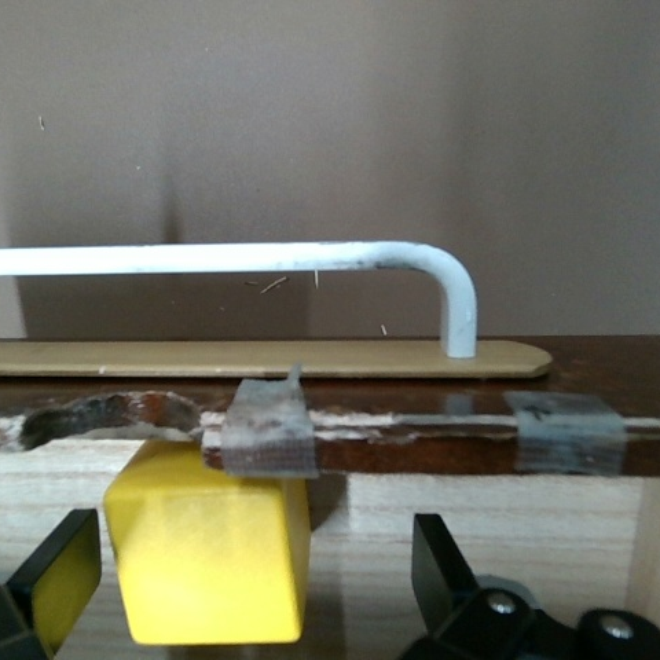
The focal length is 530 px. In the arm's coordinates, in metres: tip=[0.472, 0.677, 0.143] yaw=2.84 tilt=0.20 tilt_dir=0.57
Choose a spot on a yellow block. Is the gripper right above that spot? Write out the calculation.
Yellow block: pixel (213, 557)
Going straight down, the gripper lands at: (261, 525)
Error right in the picture ≈ -0.008 m
Error up in the picture ≈ 0.007 m, after correcting for the viewing angle (in raw pixels, the point is below the landing spot)
Picture right, in the arm's axes = (cos(yaw), sin(yaw)) = (cos(2.84), sin(2.84)) = (-0.955, 0.297)
Picture up, in the arm's axes = (-sin(yaw), cos(yaw)) = (-0.297, -0.955)
Move = error right × picture right + error up × picture up = -0.008 × (-0.955, 0.297) + 0.007 × (-0.297, -0.955) = (0.006, -0.009) m
Goal = tip + move = (0.472, 0.677) + (0.006, -0.009) = (0.478, 0.668) m
Distance to move = √(0.006² + (-0.009)²) = 0.011 m
Lined up (within 0.02 m)? 0.011 < 0.02, so yes
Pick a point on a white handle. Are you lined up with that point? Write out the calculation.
White handle: pixel (178, 263)
Going straight down, the gripper lands at: (261, 525)
Error right in the picture ≈ -0.019 m
Error up in the picture ≈ 0.082 m
Picture right, in the arm's axes = (cos(yaw), sin(yaw)) = (cos(2.84), sin(2.84)) = (-0.955, 0.297)
Picture up, in the arm's axes = (-sin(yaw), cos(yaw)) = (-0.297, -0.955)
Move = error right × picture right + error up × picture up = -0.019 × (-0.955, 0.297) + 0.082 × (-0.297, -0.955) = (-0.006, -0.084) m
Goal = tip + move = (0.472, 0.677) + (-0.006, -0.084) = (0.466, 0.593) m
Distance to move = √((-0.006)² + (-0.084)²) = 0.084 m
Lined up (within 0.02 m)? 0.084 ≥ 0.02, so no
